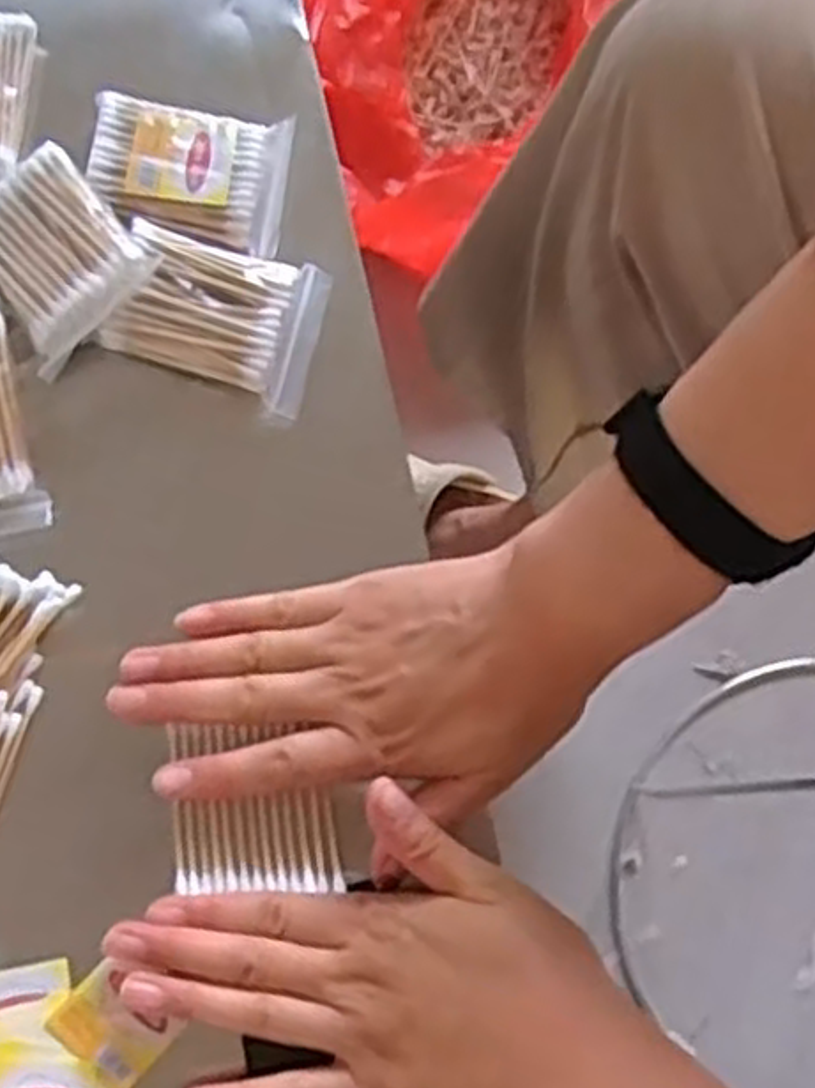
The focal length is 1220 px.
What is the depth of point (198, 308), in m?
0.49
